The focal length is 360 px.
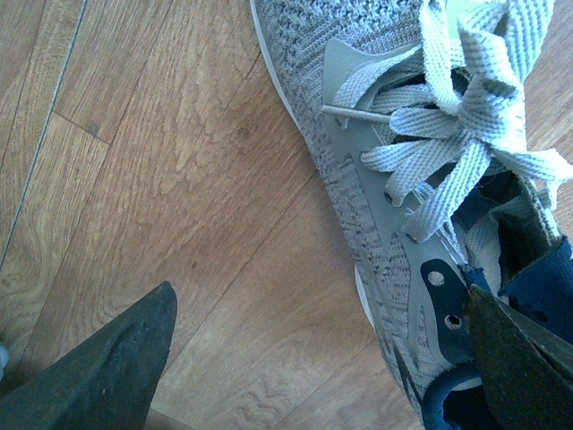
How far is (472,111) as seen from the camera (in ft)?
0.264

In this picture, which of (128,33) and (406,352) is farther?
(128,33)

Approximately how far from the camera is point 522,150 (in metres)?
0.087

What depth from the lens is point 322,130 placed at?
0.116m

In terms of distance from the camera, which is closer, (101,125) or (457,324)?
(457,324)

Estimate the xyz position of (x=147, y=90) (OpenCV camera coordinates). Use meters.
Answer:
(-0.073, -0.068, 0.188)

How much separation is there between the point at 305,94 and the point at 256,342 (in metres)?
0.204

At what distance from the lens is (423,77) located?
0.100 meters

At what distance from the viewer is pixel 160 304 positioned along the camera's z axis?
87 millimetres

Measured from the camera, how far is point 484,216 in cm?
10.9

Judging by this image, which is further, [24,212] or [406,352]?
[24,212]

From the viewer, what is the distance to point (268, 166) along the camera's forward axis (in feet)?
0.653

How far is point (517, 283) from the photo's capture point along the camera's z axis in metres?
0.094

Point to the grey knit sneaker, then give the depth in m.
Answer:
[376,178], 0.103 m

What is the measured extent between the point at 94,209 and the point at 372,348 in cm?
21.3

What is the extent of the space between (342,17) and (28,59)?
6.95 inches

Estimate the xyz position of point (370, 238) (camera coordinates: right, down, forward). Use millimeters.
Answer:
(28, 6, 117)

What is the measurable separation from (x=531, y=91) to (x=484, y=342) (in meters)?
0.140
